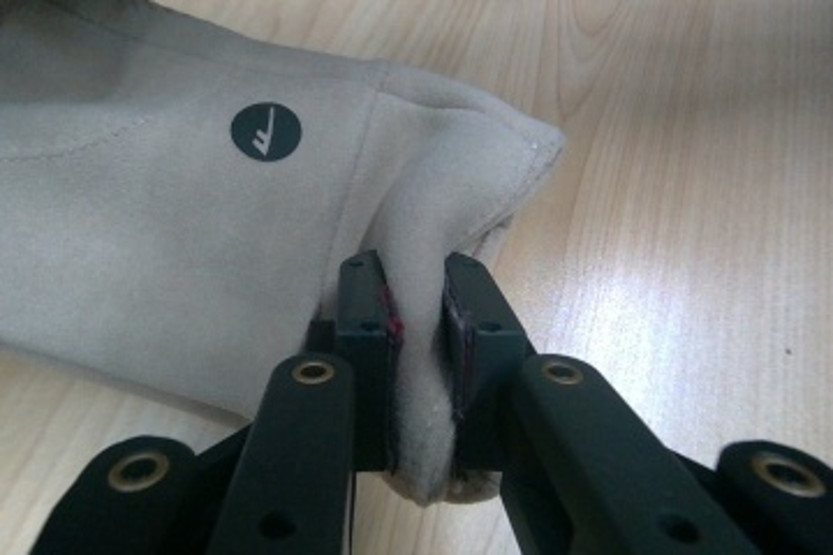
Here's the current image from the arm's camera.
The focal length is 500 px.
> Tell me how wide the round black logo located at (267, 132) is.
Close to 0.9 in.
